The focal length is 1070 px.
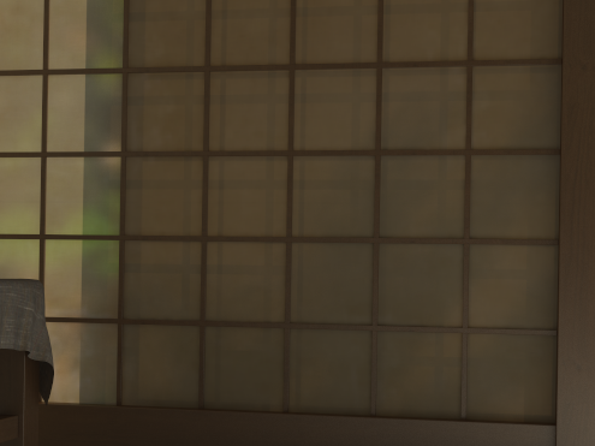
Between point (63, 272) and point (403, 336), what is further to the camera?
point (63, 272)

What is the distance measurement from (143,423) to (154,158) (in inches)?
30.9

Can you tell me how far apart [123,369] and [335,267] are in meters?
0.71

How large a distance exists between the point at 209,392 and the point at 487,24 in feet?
4.33

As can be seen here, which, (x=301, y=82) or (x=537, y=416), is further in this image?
(x=301, y=82)

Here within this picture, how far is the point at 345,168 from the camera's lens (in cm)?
307

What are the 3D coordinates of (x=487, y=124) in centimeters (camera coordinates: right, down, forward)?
(53, -28, 300)

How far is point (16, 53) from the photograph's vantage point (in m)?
3.30

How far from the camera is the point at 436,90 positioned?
3.03 metres

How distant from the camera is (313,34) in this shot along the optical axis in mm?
3115

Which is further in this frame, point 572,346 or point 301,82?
point 301,82

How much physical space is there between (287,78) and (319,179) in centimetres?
31

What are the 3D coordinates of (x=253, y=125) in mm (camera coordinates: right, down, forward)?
(-130, -283, 3137)

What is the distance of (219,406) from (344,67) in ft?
3.44

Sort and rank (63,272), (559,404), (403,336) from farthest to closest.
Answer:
(63,272)
(403,336)
(559,404)

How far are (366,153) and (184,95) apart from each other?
1.88 feet

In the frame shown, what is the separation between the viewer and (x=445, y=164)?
3016 mm

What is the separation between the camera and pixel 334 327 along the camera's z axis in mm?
3045

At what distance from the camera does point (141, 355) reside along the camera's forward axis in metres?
3.17

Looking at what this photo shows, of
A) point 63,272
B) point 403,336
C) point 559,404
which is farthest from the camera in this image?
point 63,272

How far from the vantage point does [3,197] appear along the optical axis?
10.8 ft

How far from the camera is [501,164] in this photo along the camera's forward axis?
9.78 feet

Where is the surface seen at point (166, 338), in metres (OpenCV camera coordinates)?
(-0.39, 0.34, 3.15)
